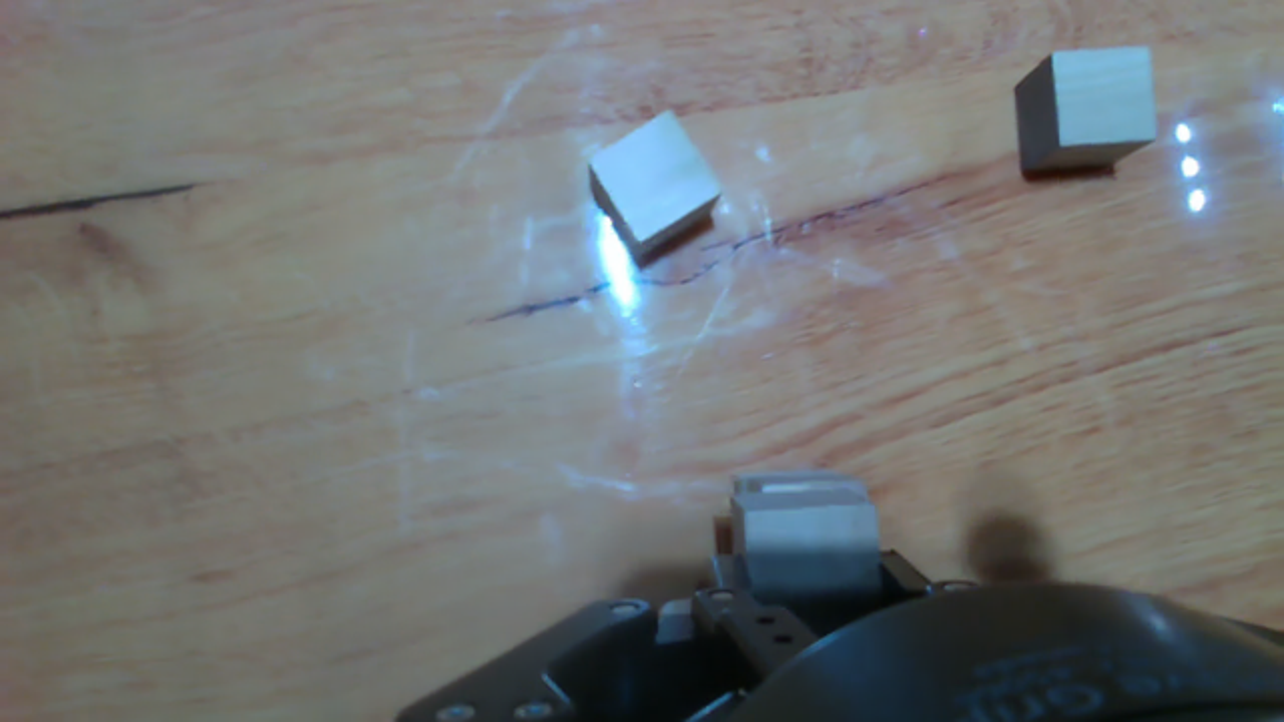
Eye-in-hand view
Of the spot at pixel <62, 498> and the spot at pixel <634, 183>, the spot at pixel <62, 498> is lower.
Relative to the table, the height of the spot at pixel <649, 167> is 30 millimeters.
